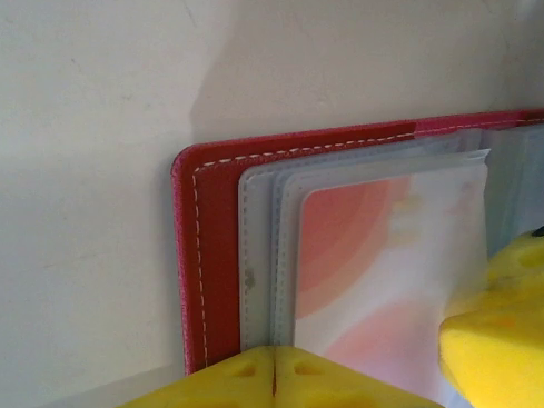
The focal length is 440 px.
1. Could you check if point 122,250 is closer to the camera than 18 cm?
Yes
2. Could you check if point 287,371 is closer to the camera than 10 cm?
Yes
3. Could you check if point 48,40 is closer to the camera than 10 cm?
Yes
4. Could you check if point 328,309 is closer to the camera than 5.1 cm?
No
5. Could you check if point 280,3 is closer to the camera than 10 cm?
Yes
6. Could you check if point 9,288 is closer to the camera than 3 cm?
No
